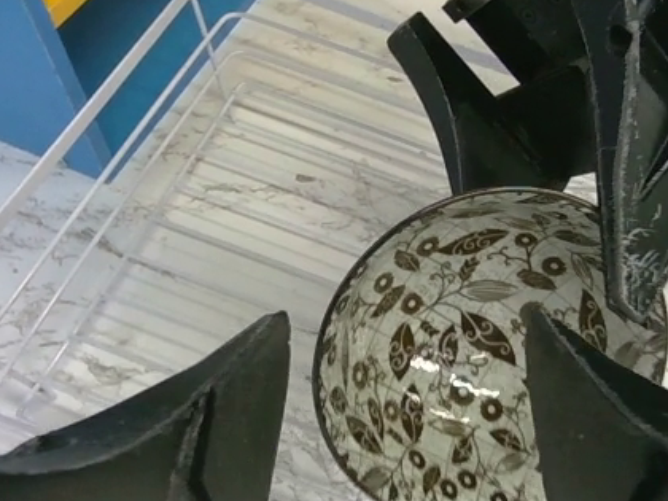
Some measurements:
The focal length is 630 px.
Q: How far off is the brown-patterned bowl at (423, 409) from the hand's fingertips? Roughly is fine. Tell me briefly.
A: The distance separating the brown-patterned bowl at (423, 409) from the fingertips is 4 inches.
